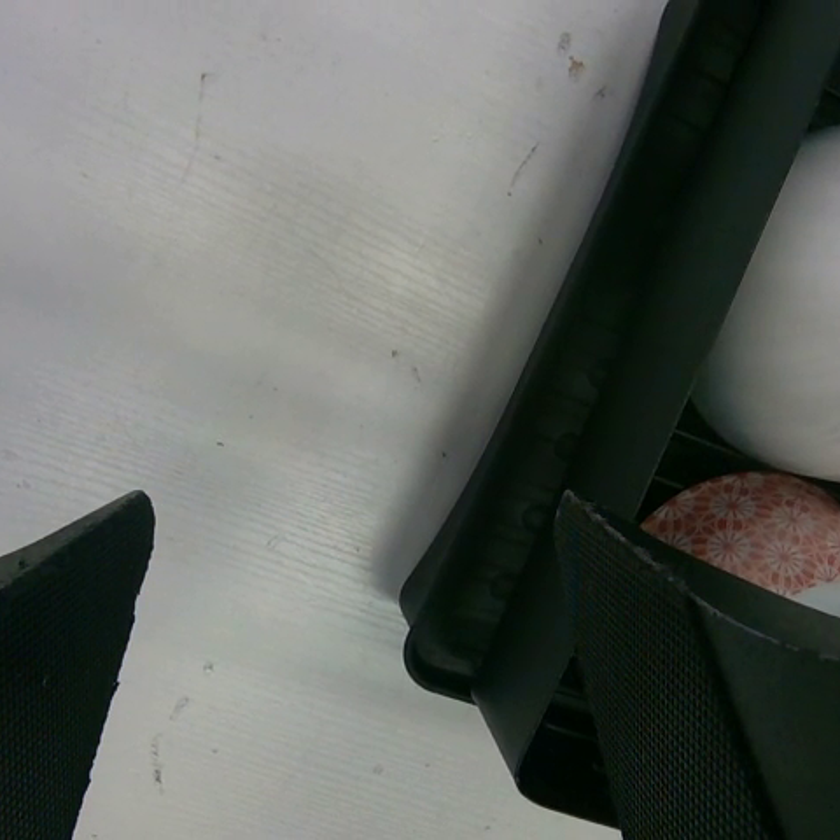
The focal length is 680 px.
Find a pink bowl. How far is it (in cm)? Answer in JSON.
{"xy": [770, 529], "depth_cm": 21.6}
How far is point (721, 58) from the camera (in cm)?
23.6
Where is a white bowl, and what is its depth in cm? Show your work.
Pixel: (814, 384)
Opposite edges: (812, 135), (812, 475)
Size in pixels = 475 - 135 = 340 px
Physical size ~ 10.3 cm
Distance = focal length * physical size / size in pixels = 680 * 10.3 / 340 = 20.6 cm
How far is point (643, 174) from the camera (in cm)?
24.1
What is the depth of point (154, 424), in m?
0.266
